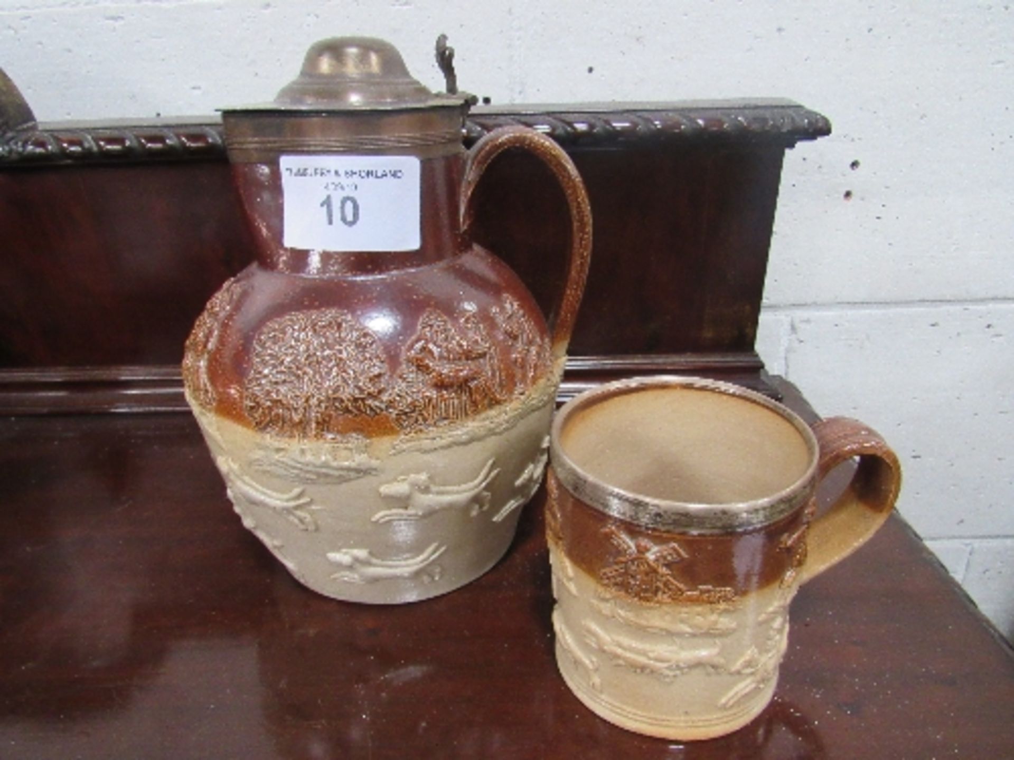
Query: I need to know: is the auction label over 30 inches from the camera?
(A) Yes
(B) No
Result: B
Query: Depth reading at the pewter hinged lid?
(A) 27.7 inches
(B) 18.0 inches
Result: B
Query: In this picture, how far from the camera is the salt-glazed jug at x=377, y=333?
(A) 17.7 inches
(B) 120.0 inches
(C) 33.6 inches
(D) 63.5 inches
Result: A
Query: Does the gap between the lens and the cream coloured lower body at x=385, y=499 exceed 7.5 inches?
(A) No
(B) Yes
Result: B
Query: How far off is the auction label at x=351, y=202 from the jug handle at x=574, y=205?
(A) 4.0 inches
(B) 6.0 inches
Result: A
